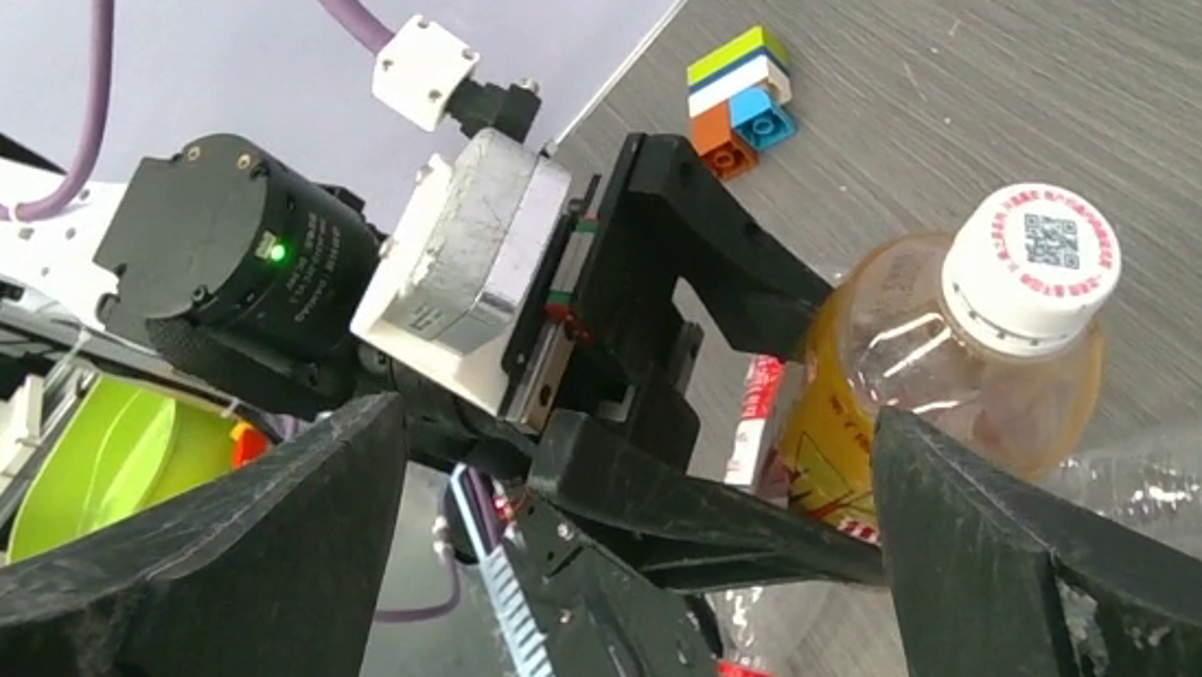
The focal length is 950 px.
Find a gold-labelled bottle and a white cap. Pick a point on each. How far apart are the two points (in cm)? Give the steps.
Gold-labelled bottle: at (957, 340), depth ≈ 20.1 cm
White cap: at (1036, 255), depth ≈ 18.1 cm
Difference in the image plane ≈ 1.9 cm
Depth difference = 20.1 − 18.1 = 2.0 cm
Total distance = √(difference in the image plane² + depth difference²) = √(1.9² + 2.0²) = 2.8 cm
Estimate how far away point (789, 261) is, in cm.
29.1
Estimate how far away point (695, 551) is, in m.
0.280
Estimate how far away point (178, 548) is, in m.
0.085
